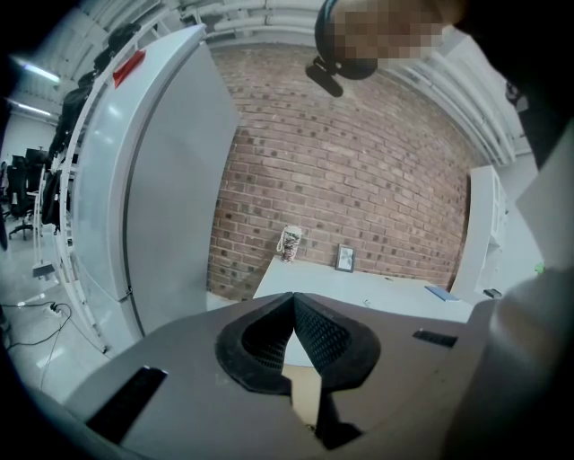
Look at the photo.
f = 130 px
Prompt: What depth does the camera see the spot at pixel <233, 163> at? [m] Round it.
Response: 0.72 meters

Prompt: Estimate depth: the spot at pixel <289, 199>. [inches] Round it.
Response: 29 inches

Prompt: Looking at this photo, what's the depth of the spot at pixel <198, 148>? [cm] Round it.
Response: 42 centimeters

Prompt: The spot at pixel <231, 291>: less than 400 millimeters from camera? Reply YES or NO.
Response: NO

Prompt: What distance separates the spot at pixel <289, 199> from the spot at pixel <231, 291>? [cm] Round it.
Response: 68 centimeters

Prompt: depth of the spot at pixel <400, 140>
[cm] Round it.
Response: 68 centimeters

